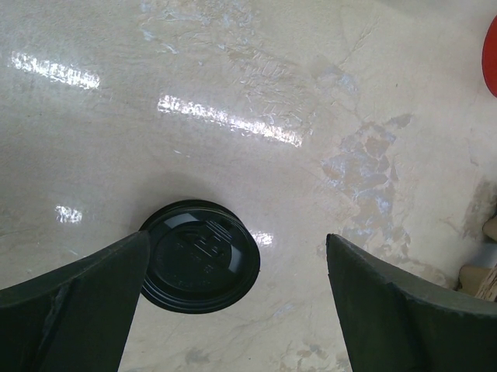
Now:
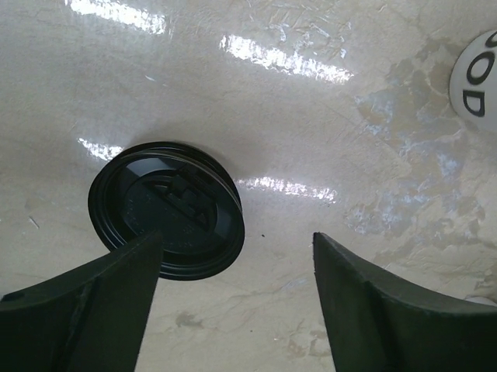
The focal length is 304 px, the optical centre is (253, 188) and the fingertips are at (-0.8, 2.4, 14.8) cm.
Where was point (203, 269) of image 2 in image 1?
[217, 302]
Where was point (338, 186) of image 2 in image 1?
[312, 226]
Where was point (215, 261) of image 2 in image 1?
[229, 294]
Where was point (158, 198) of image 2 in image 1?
[187, 244]
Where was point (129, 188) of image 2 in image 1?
[161, 239]
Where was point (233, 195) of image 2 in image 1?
[247, 237]
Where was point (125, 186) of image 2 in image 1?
[157, 237]
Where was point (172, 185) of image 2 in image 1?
[200, 233]
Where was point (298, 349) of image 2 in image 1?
[288, 370]
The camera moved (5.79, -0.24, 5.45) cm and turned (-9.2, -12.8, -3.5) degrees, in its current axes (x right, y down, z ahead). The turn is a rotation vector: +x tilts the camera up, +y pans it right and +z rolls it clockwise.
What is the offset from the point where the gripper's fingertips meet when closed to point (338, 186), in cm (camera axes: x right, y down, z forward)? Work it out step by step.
Same point in image 1: (312, 226)
Lens distortion: small
Corrected for the turn = (312, 226) rotated by (9.2, 12.8, 3.5) degrees = (385, 184)
Parallax in x = 385 − 338 = 47 px
Pixels from centre = 385 − 253 = 132 px
Depth = (focal length × move right − pixels from centre × move ahead) / parallax = (304 × 5.79 − 132 × 5.45) / 47 = (1760.16 − 719.4) / 47 = 1040.76 / 47 = 22.1 cm
Right of the camera = (x − centre x) × depth / focal length = (338 − 253) × 22.1 / 304 = 6.2 cm
Down from the camera = (y − centre y) × depth / focal length = (186 − 188) × 22.1 / 304 = -0.1 cm
Offset = (right, down, depth) − fingertips = (6.2, -0.1, 22.1) − (-0.8, 2.4, 14.8) = (7.0, -2.5, 7.3) cm
Is that point where the fingertips would close? no
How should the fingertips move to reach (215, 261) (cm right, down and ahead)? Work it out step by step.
Same point in image 1: (229, 294)
Lens distortion: small
Corrected for the turn = (229, 294) rotated by (9.2, 12.8, 3.5) degrees = (292, 242)
Parallax in x = 292 − 215 = 77 px
Pixels from centre = 292 − 253 = 39 px
Depth = (focal length × move right − pixels from centre × move ahead) / parallax = (304 × 5.79 − 39 × 5.45) / 77 = (1760.16 − 212.55) / 77 = 1547.61 / 77 = 20.1 cm
Right of the camera = (x − centre x) × depth / focal length = (215 − 253) × 20.1 / 304 = -2.5 cm
Down from the camera = (y − centre y) × depth / focal length = (261 − 188) × 20.1 / 304 = 4.8 cm
Offset = (right, down, depth) − fingertips = (-2.5, 4.8, 20.1) − (-0.8, 2.4, 14.8) = (-1.7, 2.4, 5.3) cm
Is that point where the fingertips would close? no
